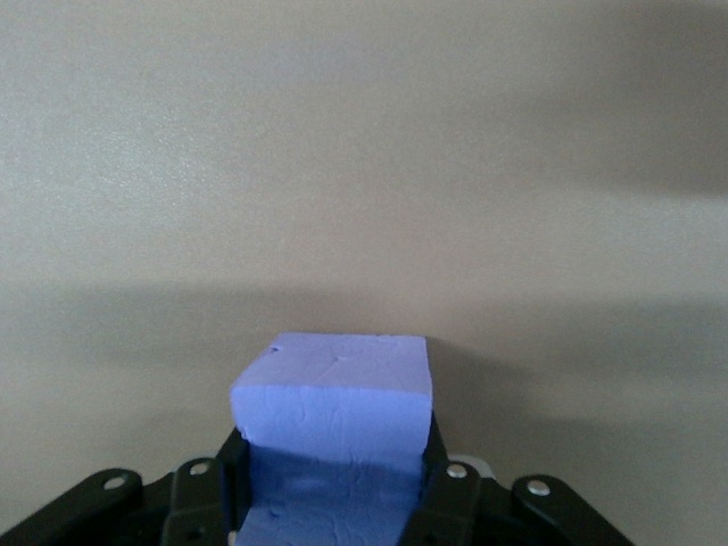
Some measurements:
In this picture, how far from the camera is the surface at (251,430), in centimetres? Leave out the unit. 12.8
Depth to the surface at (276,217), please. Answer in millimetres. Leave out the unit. 178
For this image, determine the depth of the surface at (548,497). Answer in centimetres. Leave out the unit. 10.3
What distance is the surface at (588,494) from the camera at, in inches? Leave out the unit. 7.1
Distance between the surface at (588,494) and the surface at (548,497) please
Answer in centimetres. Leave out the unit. 10.0
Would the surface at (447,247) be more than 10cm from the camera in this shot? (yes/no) Yes.
